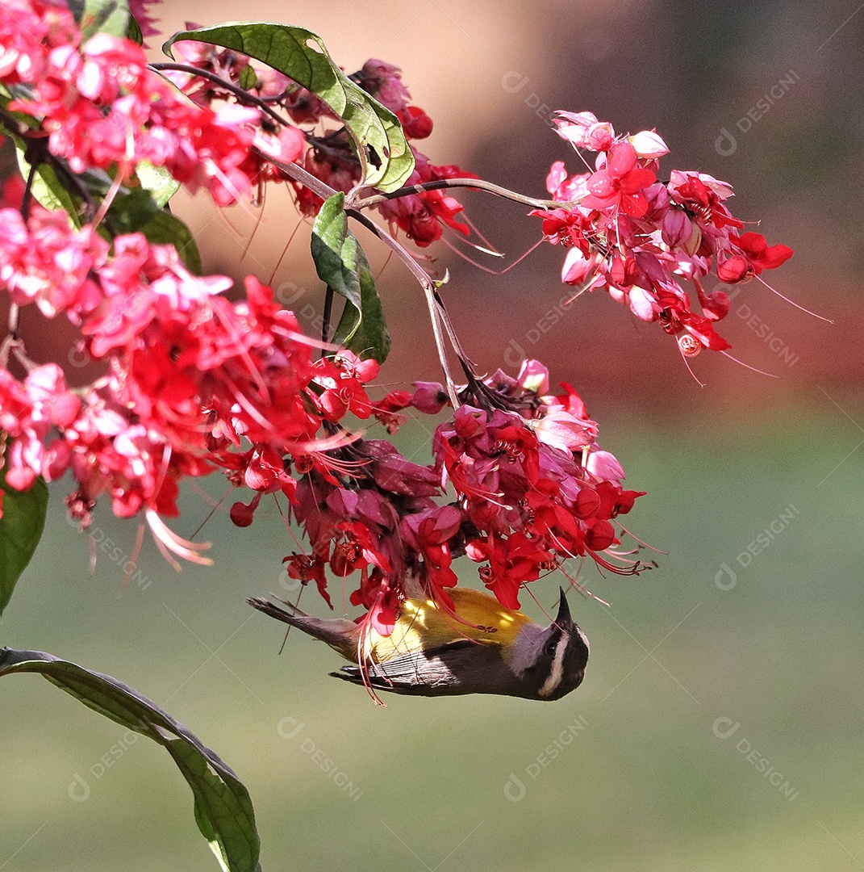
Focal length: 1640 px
real distance the green leaf at pixel (x=323, y=83) to the bird at pixel (x=452, y=647): 19.8cm.
the thin twig at pixel (x=455, y=184) max extent: 6.1cm.
the bird at pixel (x=452, y=647) real width: 3.6cm.
the flower cluster at pixel (x=490, y=511) estimated length: 9.2cm.
length estimate for the bird at pixel (x=452, y=647): 11.5cm.
farther object (the thin twig at pixel (x=455, y=184) | the bird at pixel (x=452, y=647)): The bird.
